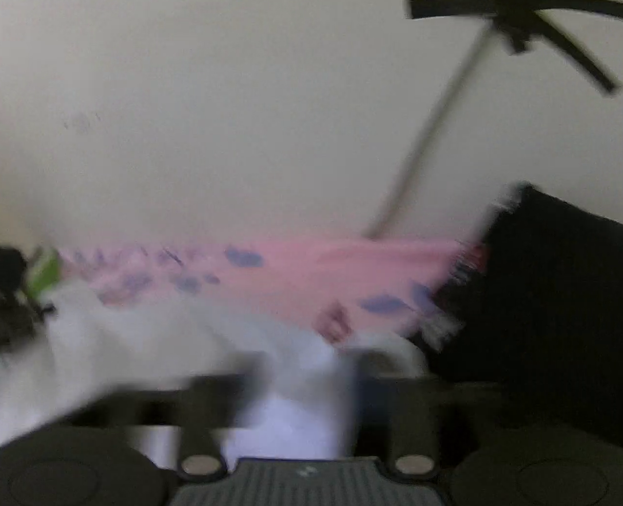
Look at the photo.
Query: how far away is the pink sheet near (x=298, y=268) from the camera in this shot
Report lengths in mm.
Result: That's 349 mm.
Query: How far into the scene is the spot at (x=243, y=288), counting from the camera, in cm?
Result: 33.2 cm.
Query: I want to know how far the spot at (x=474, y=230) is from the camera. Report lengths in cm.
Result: 35.3 cm, roughly.
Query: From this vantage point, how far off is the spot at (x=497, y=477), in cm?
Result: About 4.7 cm from the camera.
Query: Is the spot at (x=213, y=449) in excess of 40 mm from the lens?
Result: Yes.
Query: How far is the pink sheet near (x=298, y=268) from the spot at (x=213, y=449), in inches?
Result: I'd say 11.5 in.
